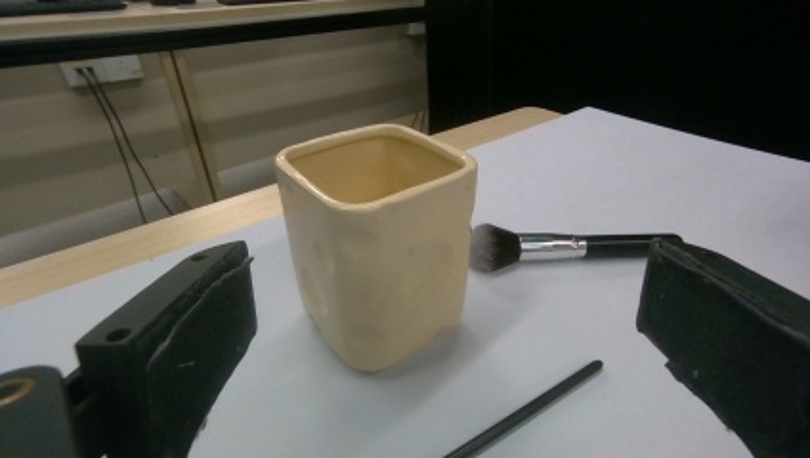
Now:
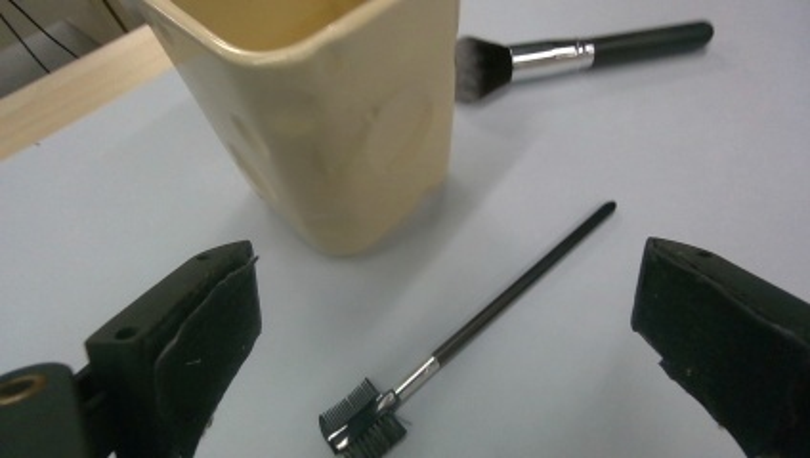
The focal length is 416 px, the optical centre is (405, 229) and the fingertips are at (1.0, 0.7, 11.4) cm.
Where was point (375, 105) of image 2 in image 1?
[411, 248]
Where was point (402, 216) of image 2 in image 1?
[419, 348]
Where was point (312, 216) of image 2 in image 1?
[351, 327]
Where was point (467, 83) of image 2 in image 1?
[484, 256]
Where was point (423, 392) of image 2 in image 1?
out of view
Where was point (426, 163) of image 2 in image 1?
[444, 304]
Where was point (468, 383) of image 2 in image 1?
out of view
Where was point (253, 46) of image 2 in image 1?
[342, 199]
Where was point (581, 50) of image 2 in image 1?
[576, 244]
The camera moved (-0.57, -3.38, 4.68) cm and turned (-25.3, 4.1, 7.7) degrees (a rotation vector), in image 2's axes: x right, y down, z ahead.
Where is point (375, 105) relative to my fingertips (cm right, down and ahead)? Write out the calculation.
In image 1: (411, 248)
Lens distortion: small
Corrected for the turn = (411, 248) rotated by (25.3, -4.1, -7.7) degrees = (370, 57)
Disparity in y = 57 - 105 = -48 px
Pixels from centre = 57 - 229 = -172 px
Depth = (focal length * move down - pixels from centre * move ahead) / disparity = (416 * (-3.38) - (-172) * 4.68) / (-48) = (-1406.08 - (-804.96)) / (-48) = -601.12 / (-48) = 12.5 cm
Right of the camera = (x - centre x) * depth / focal length = (375 - 405) * 12.5 / 416 = -0.9 cm
Down from the camera = (y - centre y) * depth / focal length = (105 - 229) * 12.5 / 416 = -3.7 cm
From the fingertips = (right, down, depth) - fingertips = (-0.9, -3.7, 12.5) - (1.0, 0.7, 11.4) = (-1.9, -4.4, 1.1) cm
Between the fingers? no
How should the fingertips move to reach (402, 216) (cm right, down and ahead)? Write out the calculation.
In image 1: (419, 348)
Lens distortion: small
Corrected for the turn = (419, 348) rotated by (25.3, -4.1, -7.7) degrees = (392, 160)
Disparity in y = 160 - 216 = -56 px
Pixels from centre = 160 - 229 = -69 px
Depth = (focal length * move down - pixels from centre * move ahead) / disparity = (416 * (-3.38) - (-69) * 4.68) / (-56) = (-1406.08 - (-322.92)) / (-56) = -1083.16 / (-56) = 19.3 cm
Right of the camera = (x - centre x) * depth / focal length = (402 - 405) * 19.3 / 416 = -0.1 cm
Down from the camera = (y - centre y) * depth / focal length = (216 - 229) * 19.3 / 416 = -0.6 cm
From the fingertips = (right, down, depth) - fingertips = (-0.1, -0.6, 19.3) - (1.0, 0.7, 11.4) = (-1.1, -1.3, 7.9) cm
Between the fingers? no
